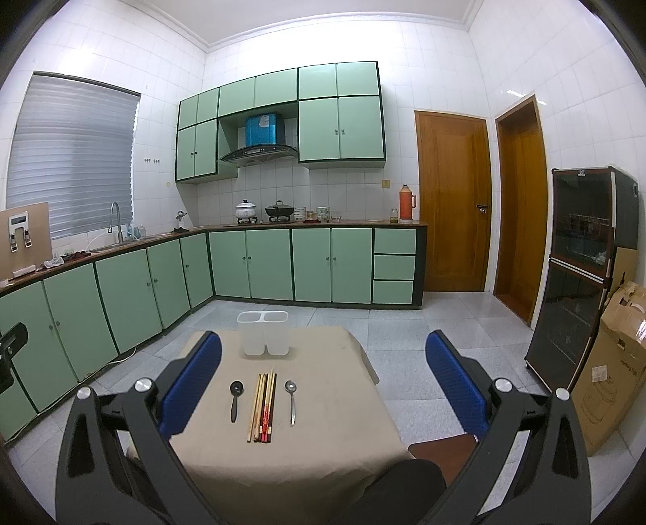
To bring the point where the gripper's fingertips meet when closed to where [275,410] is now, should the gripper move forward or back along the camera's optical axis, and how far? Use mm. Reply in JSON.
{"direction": "forward", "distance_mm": 371}

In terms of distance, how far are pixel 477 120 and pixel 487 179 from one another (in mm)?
707

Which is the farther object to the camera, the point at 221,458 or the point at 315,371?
the point at 315,371

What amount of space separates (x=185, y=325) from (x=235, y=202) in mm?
1600

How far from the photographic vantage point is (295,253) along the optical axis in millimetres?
2283

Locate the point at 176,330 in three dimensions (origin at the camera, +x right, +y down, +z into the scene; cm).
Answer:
(-128.5, 57.0, 182.9)

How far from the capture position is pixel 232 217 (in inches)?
113.86

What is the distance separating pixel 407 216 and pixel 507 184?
1303mm

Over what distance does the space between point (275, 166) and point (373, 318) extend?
196.4 centimetres

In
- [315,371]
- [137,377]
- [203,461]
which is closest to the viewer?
[203,461]

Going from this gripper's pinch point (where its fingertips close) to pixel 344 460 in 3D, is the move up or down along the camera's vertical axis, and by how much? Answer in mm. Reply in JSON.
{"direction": "down", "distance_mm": 336}

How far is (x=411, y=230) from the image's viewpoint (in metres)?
2.033

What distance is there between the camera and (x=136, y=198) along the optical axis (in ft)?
6.297

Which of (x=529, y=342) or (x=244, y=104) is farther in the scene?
(x=244, y=104)

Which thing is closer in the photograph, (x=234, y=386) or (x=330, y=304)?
(x=234, y=386)

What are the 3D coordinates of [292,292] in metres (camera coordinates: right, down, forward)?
(-0.302, 0.263, 2.383)

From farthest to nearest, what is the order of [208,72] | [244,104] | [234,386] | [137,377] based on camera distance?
[208,72] > [244,104] > [137,377] > [234,386]

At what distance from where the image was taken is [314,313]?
2242 millimetres

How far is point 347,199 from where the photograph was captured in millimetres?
2607

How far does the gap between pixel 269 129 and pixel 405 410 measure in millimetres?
2660

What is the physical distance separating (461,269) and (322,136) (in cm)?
206.1

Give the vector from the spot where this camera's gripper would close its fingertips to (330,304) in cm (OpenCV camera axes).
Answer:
(6.3, 33.8, 221.7)

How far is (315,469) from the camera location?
348 mm

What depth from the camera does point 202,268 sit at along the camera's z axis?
2.345 meters

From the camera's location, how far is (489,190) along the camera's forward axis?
2.258 m

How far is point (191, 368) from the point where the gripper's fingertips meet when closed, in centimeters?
7.1

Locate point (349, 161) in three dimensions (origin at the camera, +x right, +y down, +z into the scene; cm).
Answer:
(23.7, -95.5, 214.5)
